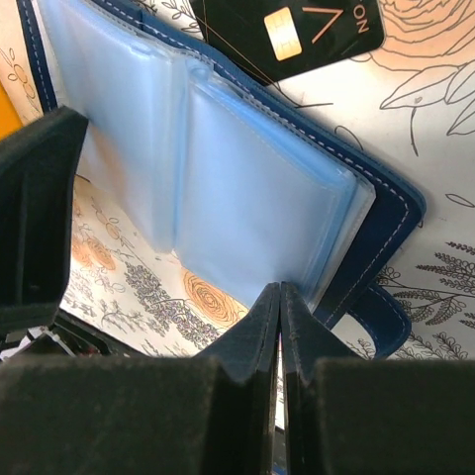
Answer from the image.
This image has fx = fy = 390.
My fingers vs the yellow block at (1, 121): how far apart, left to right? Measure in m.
It's 0.154 metres left.

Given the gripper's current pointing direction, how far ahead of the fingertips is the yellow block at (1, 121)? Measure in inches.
4.1 inches along the approach axis.

